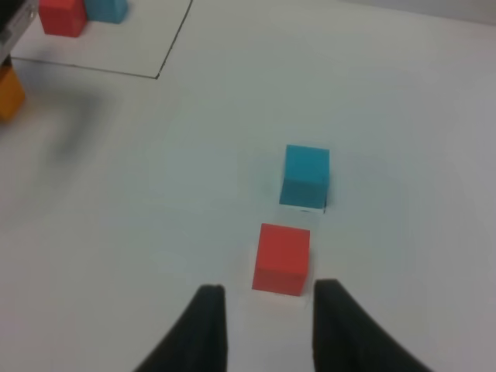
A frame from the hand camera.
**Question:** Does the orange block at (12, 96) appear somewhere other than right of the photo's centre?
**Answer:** yes

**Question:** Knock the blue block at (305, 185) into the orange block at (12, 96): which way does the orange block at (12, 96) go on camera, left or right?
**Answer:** left

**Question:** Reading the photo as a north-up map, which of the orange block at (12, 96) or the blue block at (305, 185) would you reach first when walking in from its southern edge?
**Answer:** the blue block

